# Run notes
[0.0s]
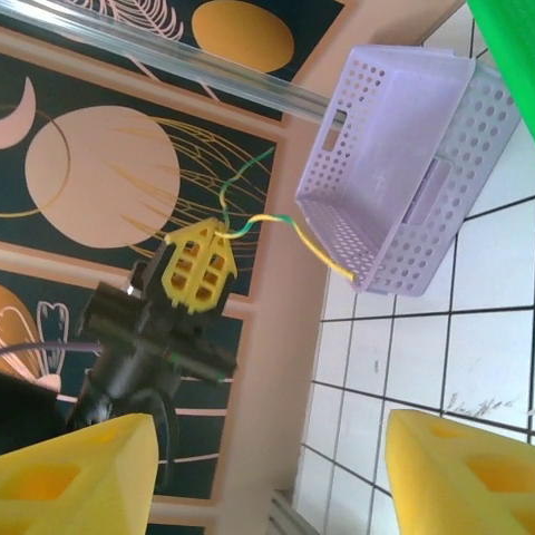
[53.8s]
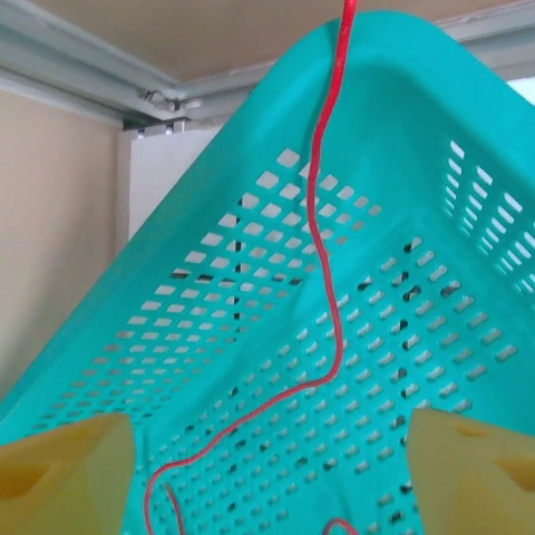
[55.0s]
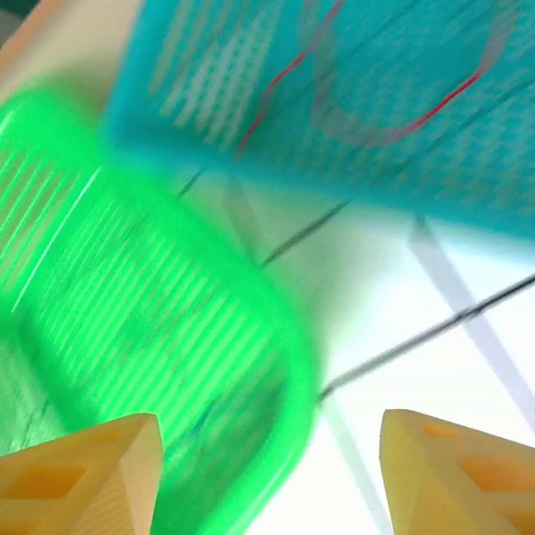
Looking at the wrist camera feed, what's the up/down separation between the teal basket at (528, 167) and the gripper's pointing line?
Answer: up: 1.6 centimeters
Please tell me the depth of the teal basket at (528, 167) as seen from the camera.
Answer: ~24.2 centimeters
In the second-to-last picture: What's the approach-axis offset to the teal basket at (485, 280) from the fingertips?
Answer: ~10.3 centimeters
